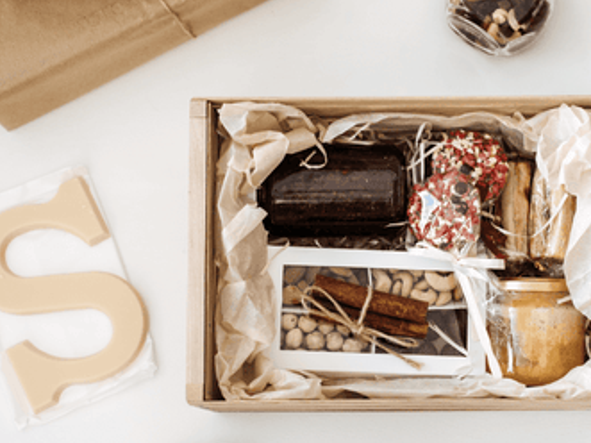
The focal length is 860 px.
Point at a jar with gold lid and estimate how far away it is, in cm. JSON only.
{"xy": [536, 329], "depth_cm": 58.9}
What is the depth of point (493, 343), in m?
0.604
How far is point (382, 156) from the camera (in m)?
0.602
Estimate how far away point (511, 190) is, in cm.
61.8
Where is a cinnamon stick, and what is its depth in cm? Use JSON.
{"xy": [382, 322], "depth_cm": 60.9}
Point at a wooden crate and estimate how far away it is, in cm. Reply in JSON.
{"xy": [340, 108], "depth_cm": 58.2}
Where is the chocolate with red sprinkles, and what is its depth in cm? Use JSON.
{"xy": [445, 211], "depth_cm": 58.6}
